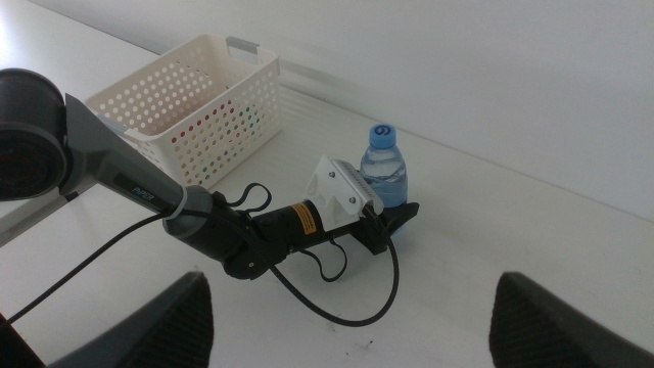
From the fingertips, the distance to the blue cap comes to 41.9 centimeters.
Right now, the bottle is 44.0 centimeters from the gripper tips.
